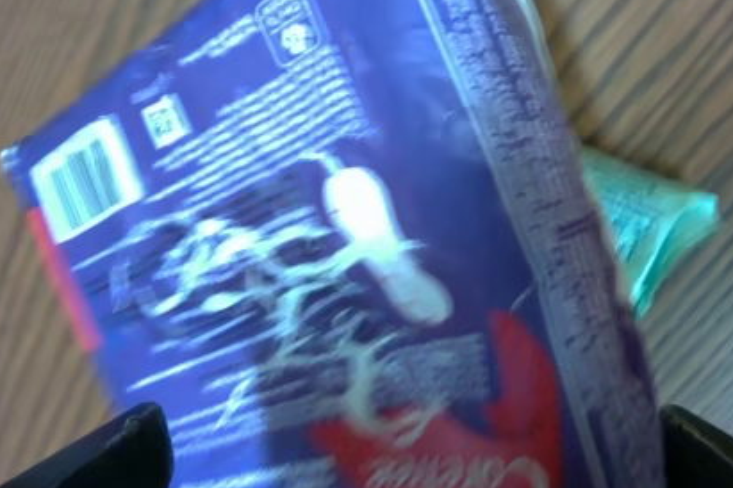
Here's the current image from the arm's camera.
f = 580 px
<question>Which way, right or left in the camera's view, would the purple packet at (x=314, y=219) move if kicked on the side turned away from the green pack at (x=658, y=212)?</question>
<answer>right</answer>
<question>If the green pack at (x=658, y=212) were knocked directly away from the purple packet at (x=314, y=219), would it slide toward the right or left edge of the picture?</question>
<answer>right</answer>
